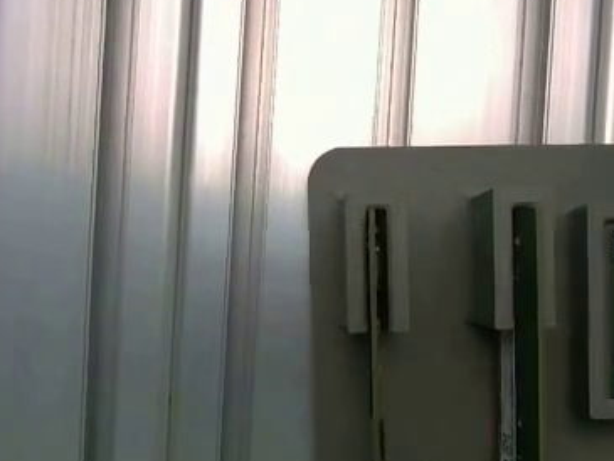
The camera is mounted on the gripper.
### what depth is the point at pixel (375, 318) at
approx. 0.16 metres

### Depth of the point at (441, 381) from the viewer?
approx. 0.18 metres

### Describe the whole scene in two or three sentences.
A dark grey panel with a rounded corner sits in front of a shiny, ridged metal surface. Raised slotted holders stick out from the panel, and two of them have thin strips in them. Part of another raised frame is cut off at the right edge.

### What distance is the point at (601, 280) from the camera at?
approx. 0.17 metres

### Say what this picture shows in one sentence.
The picture shows a grey panel with raised slots holding thin strips, set against a ridged, silvery metal background.

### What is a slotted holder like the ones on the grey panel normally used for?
It is used to hold a thin, flat item in place.

